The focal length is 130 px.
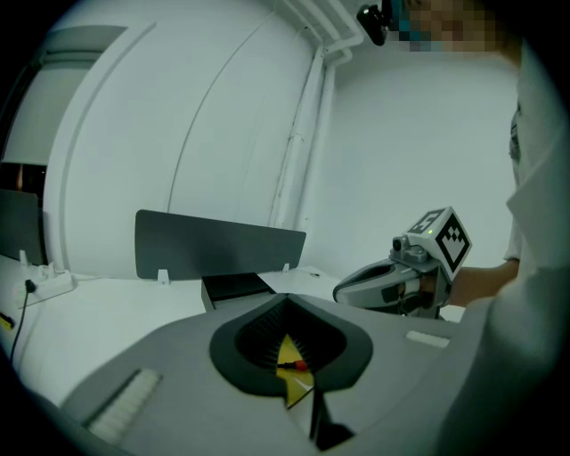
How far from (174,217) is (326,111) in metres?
1.199

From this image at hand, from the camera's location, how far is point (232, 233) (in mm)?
510

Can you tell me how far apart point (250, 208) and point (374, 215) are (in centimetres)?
73.9

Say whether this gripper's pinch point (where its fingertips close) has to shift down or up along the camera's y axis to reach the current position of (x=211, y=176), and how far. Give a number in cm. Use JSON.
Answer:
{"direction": "up", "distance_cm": 27.1}

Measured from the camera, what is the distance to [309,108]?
708 mm

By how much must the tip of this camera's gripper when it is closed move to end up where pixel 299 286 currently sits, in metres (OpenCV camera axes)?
(0.064, 0.246, 0.532)

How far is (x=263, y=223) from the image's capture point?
76.0 centimetres

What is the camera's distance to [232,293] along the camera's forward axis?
1.141 ft

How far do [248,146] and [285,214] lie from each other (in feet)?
1.304

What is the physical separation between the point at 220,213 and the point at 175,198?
202 millimetres

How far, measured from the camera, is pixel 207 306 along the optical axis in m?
0.303

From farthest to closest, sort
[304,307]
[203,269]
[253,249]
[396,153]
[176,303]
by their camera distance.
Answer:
[396,153]
[253,249]
[203,269]
[176,303]
[304,307]

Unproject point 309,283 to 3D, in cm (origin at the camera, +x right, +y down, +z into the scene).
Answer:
(13.1, 31.1, 69.7)

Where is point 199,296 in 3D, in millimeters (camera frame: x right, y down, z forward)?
(-289, 234, 381)

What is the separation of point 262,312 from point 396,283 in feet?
0.474

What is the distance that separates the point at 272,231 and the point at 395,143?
99.5 cm

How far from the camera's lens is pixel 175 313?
0.272 meters

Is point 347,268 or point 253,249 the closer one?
point 253,249

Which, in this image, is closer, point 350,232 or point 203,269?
point 203,269

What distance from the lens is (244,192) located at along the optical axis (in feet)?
2.111

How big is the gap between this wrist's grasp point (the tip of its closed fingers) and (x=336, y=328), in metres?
0.059

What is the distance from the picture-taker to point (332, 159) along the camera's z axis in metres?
0.987

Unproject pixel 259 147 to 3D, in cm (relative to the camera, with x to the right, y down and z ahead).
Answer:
(-13.5, -41.9, 63.9)

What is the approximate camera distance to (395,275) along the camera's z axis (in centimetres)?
12.8

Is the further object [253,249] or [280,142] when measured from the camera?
[280,142]

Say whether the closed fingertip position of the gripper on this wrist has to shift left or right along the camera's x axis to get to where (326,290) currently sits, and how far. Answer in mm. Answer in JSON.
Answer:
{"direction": "right", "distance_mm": 207}

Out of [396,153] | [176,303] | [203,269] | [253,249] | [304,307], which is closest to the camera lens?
[304,307]
